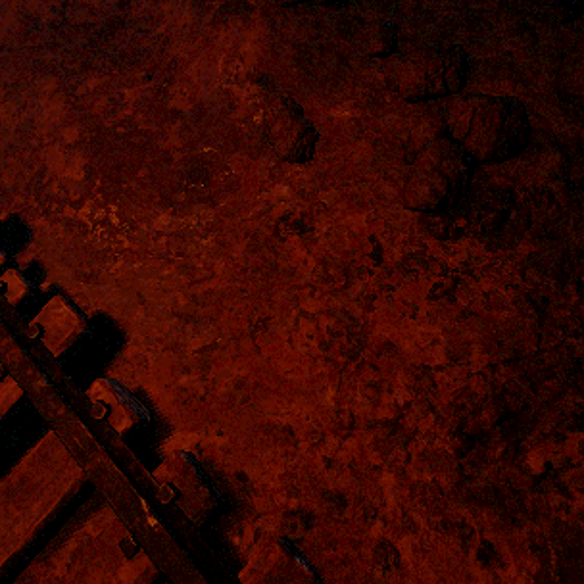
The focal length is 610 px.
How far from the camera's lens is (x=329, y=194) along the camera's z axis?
2.37m

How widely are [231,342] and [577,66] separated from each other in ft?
5.10

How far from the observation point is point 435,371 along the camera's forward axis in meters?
1.96

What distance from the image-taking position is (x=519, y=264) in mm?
2008

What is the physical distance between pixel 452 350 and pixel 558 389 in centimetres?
34

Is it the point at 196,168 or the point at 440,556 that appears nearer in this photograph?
the point at 440,556

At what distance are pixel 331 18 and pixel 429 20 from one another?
1.42 ft

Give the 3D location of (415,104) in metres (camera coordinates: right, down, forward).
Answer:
(0.49, -0.74, 2.36)

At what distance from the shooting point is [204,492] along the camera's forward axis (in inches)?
76.7

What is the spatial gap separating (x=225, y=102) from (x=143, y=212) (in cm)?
60

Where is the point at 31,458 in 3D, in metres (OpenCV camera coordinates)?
(-0.88, 0.56, 2.20)

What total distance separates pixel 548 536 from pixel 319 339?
943 millimetres

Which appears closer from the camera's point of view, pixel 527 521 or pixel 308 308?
pixel 527 521

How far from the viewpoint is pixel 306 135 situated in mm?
2472

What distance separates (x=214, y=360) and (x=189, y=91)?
1289mm

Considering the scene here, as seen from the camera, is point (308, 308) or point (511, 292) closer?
point (511, 292)

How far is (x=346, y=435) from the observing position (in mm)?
1985

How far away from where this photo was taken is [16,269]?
256 centimetres

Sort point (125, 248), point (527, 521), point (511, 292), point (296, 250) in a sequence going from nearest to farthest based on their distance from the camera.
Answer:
1. point (527, 521)
2. point (511, 292)
3. point (296, 250)
4. point (125, 248)

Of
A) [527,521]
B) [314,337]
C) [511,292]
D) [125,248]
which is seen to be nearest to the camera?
[527,521]

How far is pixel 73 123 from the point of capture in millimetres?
3045

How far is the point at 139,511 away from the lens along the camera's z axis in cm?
190

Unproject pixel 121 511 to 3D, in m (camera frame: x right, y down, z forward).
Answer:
(-0.50, 0.65, 1.91)
